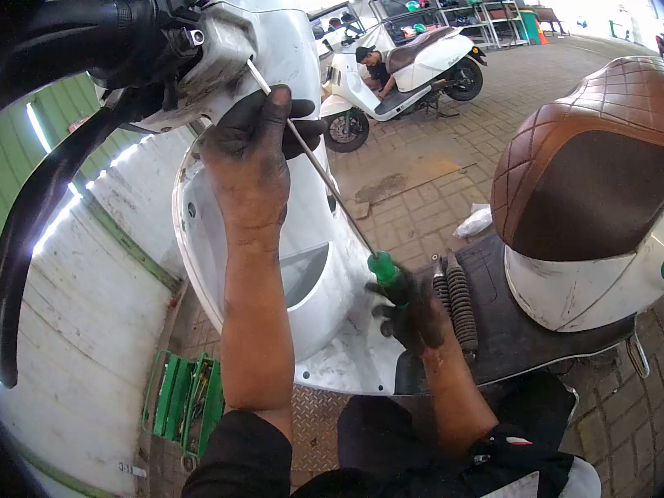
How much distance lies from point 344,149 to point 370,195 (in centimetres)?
94.3

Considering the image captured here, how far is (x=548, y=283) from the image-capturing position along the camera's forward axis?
33.1 cm

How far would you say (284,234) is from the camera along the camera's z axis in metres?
0.339

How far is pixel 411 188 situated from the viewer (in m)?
1.579

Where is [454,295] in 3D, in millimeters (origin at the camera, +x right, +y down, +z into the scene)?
(310, 119, 590)

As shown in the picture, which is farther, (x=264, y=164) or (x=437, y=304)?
(x=437, y=304)

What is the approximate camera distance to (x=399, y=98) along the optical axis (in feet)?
6.412

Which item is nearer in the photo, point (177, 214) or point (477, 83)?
point (177, 214)

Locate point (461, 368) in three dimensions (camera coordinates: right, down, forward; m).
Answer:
(0.191, 0.181, 0.317)

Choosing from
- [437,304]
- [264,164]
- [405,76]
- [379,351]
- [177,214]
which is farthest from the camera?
[405,76]

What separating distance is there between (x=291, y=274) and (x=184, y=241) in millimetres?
211

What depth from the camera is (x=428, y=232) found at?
4.082 ft

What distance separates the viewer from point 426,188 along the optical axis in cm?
148.0

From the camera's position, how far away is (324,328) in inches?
14.80

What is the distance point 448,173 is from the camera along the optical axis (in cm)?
148.4

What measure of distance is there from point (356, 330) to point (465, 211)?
3.336ft

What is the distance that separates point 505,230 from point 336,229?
272mm

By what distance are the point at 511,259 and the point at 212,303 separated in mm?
562

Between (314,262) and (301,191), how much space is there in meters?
0.139

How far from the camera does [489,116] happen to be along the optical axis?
1.697m

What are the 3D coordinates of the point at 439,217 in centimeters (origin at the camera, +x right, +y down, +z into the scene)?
(56.7, -16.8, 125.7)

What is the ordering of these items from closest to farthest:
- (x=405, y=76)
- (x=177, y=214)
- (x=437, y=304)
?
(x=177, y=214) → (x=437, y=304) → (x=405, y=76)

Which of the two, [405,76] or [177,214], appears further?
[405,76]
